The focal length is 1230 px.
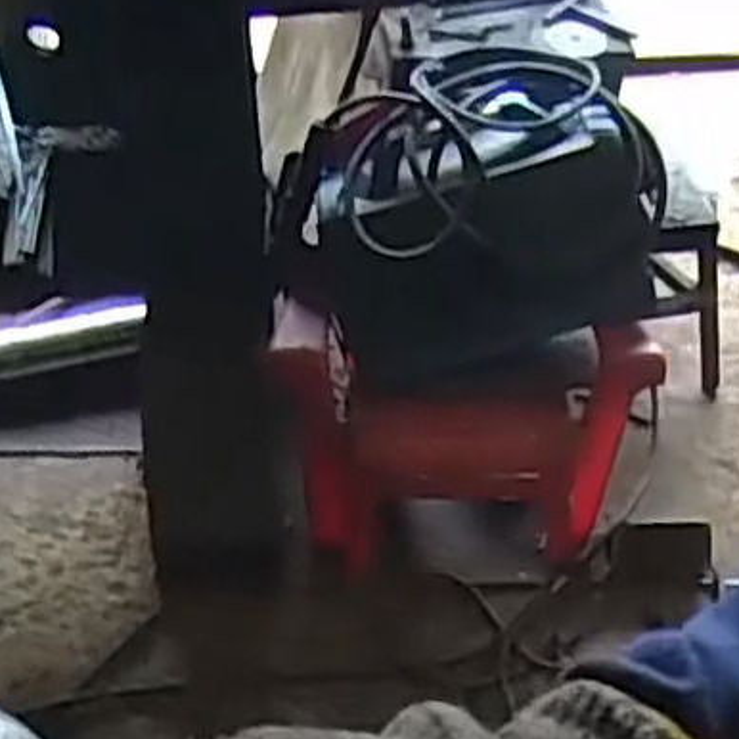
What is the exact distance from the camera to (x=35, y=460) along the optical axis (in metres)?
1.717

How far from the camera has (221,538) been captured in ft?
4.992

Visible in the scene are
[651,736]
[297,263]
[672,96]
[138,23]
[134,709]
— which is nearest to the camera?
[651,736]

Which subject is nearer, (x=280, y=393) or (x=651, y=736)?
(x=651, y=736)

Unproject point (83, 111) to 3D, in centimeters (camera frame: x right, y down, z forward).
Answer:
(-31.4, -28.5, 140.4)

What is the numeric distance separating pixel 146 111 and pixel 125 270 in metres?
0.261

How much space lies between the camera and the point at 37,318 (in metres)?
1.751

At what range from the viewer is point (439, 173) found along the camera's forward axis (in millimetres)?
1397

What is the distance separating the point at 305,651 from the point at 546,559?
0.329 m

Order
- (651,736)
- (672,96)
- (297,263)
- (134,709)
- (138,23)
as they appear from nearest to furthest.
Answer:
1. (651,736)
2. (138,23)
3. (134,709)
4. (297,263)
5. (672,96)

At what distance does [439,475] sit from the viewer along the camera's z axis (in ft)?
4.938

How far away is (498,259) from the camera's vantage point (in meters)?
1.421

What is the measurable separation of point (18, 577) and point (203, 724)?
0.309 metres

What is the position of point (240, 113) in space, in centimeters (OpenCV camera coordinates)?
(-15.3, -30.8, 150.9)

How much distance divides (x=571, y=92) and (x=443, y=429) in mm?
424

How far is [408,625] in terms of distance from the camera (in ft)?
5.045

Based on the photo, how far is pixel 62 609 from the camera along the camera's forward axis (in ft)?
5.122

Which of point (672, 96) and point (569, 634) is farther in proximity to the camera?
point (672, 96)

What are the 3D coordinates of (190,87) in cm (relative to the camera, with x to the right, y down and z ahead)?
(-20.2, -32.3, 143.8)

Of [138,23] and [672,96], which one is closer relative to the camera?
[138,23]

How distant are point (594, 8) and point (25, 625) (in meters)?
1.058

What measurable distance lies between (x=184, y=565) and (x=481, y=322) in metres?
0.458

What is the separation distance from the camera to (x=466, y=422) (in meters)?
1.473
